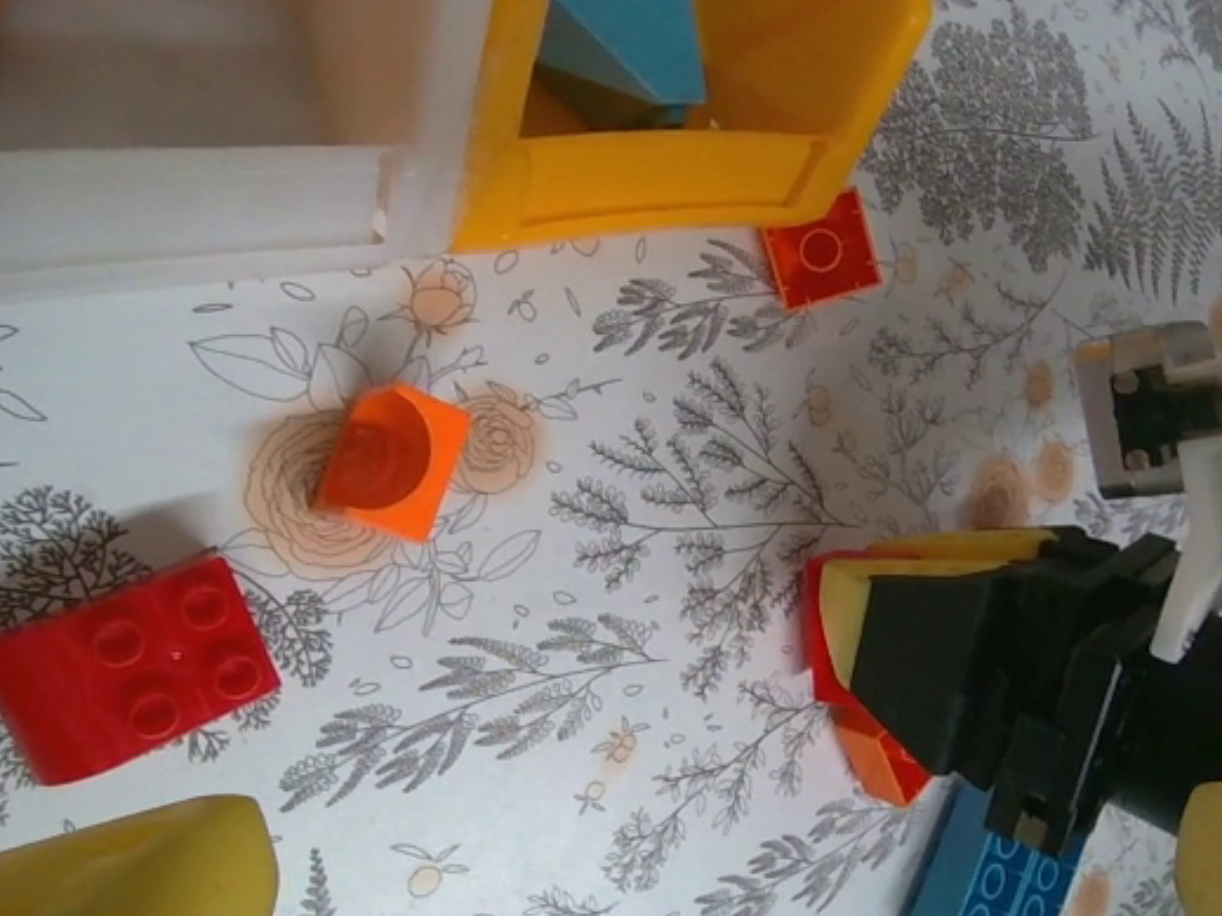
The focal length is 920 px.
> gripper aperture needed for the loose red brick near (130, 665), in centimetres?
3.2 cm
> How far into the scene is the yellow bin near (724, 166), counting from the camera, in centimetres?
23.9 cm
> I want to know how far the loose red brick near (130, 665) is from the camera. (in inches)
7.1 in
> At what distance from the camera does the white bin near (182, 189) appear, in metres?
0.165 m
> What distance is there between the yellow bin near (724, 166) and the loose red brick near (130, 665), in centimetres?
17.8 cm
